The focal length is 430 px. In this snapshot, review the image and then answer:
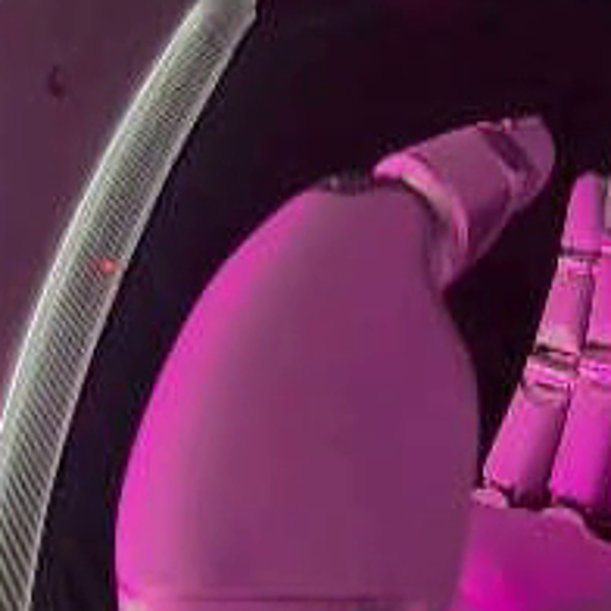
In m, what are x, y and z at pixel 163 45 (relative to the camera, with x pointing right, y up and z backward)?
(-0.632, 0.819, -1.627)

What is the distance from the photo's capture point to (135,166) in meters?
1.606

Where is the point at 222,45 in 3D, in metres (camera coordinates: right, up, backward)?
(-0.397, 0.862, -1.704)

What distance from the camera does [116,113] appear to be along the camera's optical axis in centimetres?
157.6

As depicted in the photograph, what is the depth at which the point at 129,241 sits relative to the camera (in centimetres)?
162.4

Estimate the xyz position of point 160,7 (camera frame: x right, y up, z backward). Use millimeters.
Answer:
(-653, 928, -1574)

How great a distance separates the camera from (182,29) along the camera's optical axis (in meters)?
1.650

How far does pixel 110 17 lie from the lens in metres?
1.460

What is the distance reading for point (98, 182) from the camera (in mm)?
1557

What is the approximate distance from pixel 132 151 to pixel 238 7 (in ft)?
2.202

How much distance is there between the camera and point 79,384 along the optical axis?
159.7cm

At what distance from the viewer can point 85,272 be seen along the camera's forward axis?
1.558 meters

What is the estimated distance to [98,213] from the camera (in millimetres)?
1562
